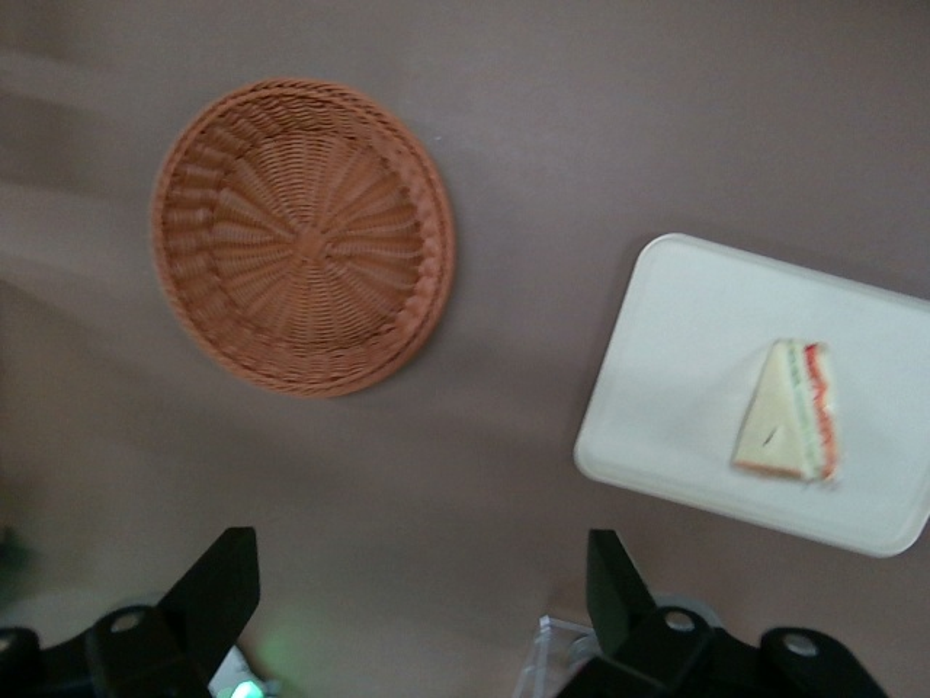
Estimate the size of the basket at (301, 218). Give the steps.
True span ≈ 28.9 cm
Edges: (303, 80), (303, 394)
Span in pixels = 394 - 80 = 314 px
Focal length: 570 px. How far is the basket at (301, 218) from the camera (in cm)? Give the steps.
Depth = focal length × true span / span in pixels = 570 × 28.9 / 314 = 52.5 cm
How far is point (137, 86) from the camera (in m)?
0.559
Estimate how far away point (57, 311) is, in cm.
61.9
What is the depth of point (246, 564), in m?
0.142
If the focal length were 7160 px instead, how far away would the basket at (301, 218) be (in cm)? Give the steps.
Depth = focal length × true span / span in pixels = 7160 × 28.9 / 314 = 659.0 cm
